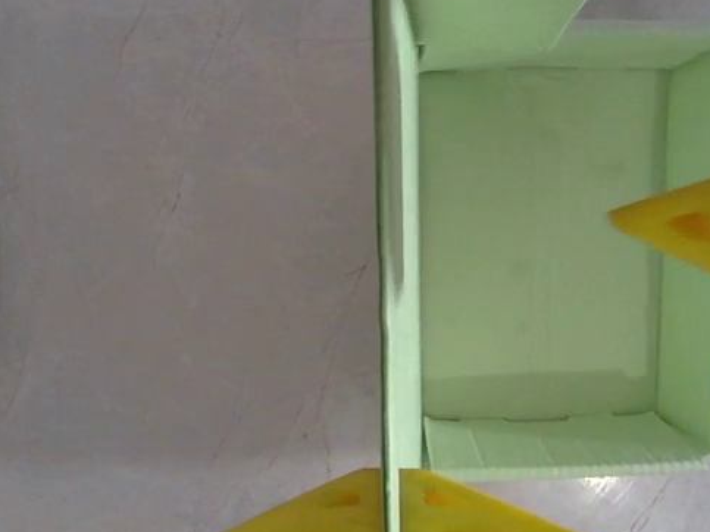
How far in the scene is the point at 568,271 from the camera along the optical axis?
0.23m

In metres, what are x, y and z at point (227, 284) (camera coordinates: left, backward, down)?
(0.052, -0.242, 0.008)

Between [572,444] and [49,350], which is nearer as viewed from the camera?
[572,444]

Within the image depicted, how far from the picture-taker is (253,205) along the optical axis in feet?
0.78

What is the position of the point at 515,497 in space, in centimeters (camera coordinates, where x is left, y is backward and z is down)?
(-6.9, -24.3, 10.0)

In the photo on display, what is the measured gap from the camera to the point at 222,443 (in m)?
0.25

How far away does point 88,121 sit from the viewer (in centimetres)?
23.8

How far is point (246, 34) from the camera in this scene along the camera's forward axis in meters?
0.23

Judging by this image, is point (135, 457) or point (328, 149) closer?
point (328, 149)

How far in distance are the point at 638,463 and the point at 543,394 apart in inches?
1.75

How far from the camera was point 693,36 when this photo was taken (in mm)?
191

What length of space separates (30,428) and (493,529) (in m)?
0.25

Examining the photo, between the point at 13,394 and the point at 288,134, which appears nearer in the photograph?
the point at 288,134

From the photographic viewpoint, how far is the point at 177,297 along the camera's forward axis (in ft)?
0.80

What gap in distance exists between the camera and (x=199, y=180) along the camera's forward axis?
237mm

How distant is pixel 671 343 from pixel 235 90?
7.90 inches

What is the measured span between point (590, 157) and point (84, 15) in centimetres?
20.6

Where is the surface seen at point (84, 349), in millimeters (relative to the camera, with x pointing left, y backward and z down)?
(114, -249, 35)

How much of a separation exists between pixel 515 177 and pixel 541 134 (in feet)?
0.06

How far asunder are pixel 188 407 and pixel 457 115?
0.17 m

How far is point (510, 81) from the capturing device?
0.22m
